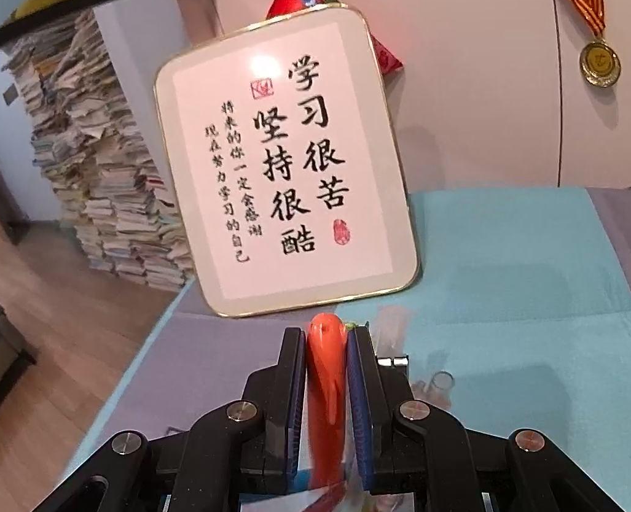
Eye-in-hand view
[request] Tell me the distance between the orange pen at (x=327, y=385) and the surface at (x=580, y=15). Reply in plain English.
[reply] Straight-line distance, the orange pen at (x=327, y=385) to the surface at (x=580, y=15): 0.532 m.
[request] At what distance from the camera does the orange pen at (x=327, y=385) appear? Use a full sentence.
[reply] The z-distance from the camera to the orange pen at (x=327, y=385) is 0.108 m.
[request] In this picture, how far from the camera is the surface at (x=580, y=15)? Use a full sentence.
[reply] The distance between the camera and the surface at (x=580, y=15) comes out to 0.325 m.
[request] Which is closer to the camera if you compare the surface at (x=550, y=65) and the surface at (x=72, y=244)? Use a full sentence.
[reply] In the depth comparison of the surface at (x=550, y=65) and the surface at (x=72, y=244), the closer one is the surface at (x=550, y=65).
